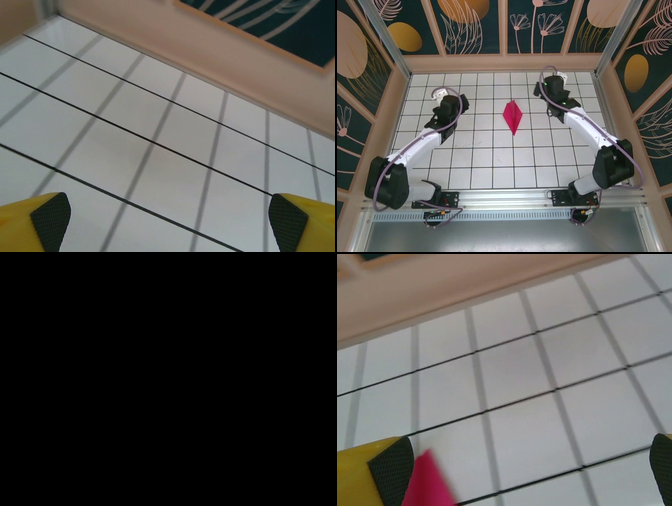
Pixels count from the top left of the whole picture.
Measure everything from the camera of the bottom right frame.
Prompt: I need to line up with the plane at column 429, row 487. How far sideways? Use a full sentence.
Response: The TCP must translate sideways to align with the plane at column 429, row 487, by 11.9 cm to the left.

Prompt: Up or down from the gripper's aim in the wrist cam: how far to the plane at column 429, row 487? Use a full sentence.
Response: In the gripper frame, the vertical correction needed to align with the plane at column 429, row 487 is 20.0 cm down.

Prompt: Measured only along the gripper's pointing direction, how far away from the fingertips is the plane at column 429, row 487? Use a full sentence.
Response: The fingertips would draw level with the plane at column 429, row 487 after a forward move of 12.9 cm.

